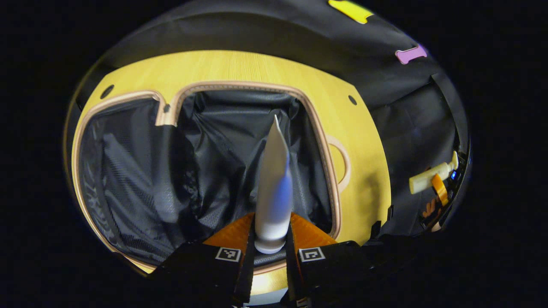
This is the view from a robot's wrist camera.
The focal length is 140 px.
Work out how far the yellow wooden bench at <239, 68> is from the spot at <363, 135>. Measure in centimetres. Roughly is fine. about 44 cm
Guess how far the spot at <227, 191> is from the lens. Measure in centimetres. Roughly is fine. about 18 cm
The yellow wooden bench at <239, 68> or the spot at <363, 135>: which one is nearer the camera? the yellow wooden bench at <239, 68>
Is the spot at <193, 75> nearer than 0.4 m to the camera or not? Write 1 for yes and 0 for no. 1
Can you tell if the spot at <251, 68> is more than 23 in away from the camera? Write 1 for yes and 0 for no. 0
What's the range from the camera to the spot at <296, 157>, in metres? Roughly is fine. about 0.24 m
